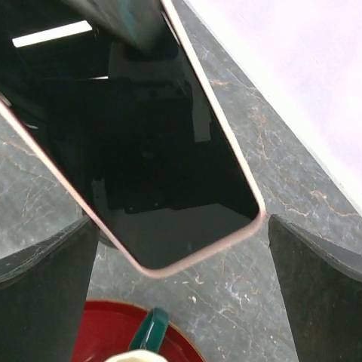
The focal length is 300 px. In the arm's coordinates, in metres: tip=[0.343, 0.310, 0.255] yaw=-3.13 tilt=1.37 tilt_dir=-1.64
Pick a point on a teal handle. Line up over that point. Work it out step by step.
Teal handle: at (146, 330)
Spot straight below the gripper: (184, 222)
Gap right in the picture: about 0.014 m (measured parallel to the ground, though from here the point appears left of the landing spot)
Gap up in the picture: about -0.046 m
Picture right, in the arm's axes = (cos(yaw), sin(yaw)) = (cos(-3.13), sin(-3.13)) = (-1.000, -0.012)
Picture up, in the arm's axes = (-sin(yaw), cos(yaw)) = (0.012, -1.000)
Move = gap right * picture right + gap up * picture up = 0.014 * (-1.000, -0.012) + (-0.046) * (0.012, -1.000) = (-0.015, 0.046) m
Target = tip + move = (0.343, 0.310) + (-0.015, 0.046) = (0.328, 0.356) m
Length of the move = sqrt((-0.015)^2 + 0.046^2) = 0.048 m
Lined up before the move (within 0.02 m)? 0.048 >= 0.02, so no
